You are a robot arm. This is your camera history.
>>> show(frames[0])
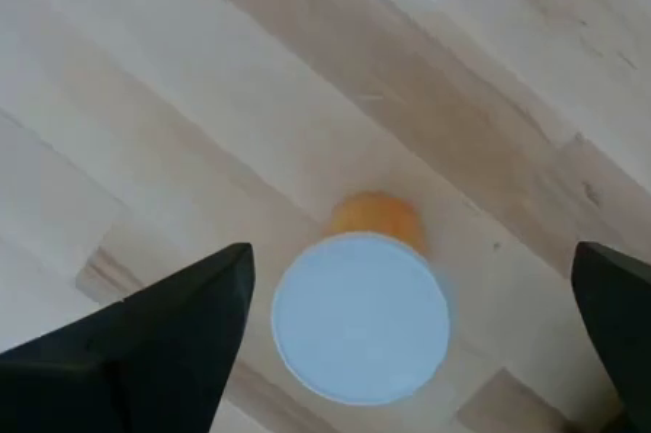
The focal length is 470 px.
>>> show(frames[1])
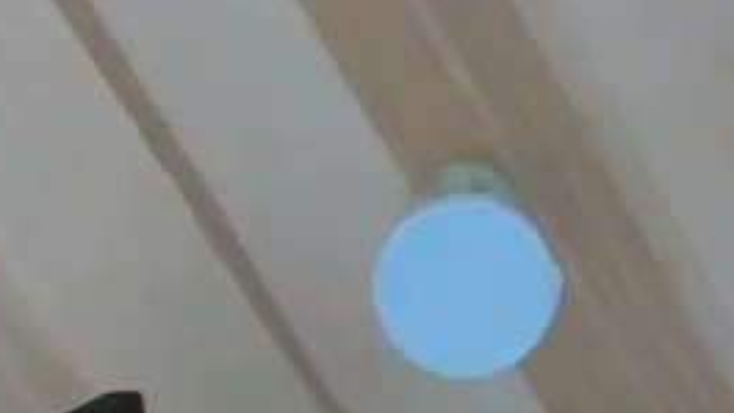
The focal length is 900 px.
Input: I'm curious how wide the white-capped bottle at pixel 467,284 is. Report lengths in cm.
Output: 2.7 cm, roughly.
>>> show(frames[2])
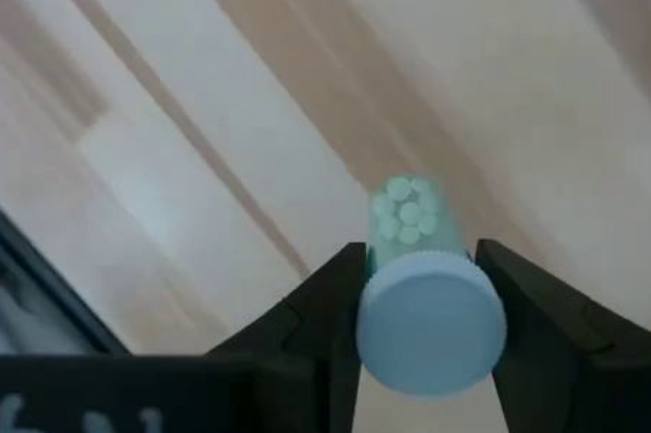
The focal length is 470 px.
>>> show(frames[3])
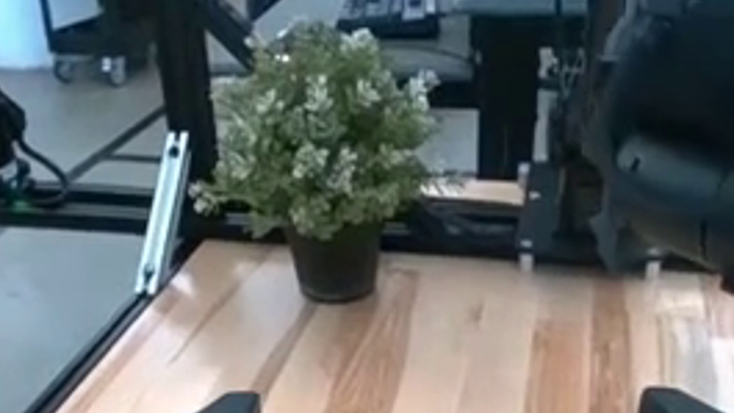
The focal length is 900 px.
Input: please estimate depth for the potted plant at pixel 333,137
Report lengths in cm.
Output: Somewhere near 64.3 cm.
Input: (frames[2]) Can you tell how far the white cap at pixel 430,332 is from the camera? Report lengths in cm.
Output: 7.7 cm, roughly.
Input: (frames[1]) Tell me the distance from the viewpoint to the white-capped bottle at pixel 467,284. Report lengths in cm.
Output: It's roughly 12.8 cm from the lens.
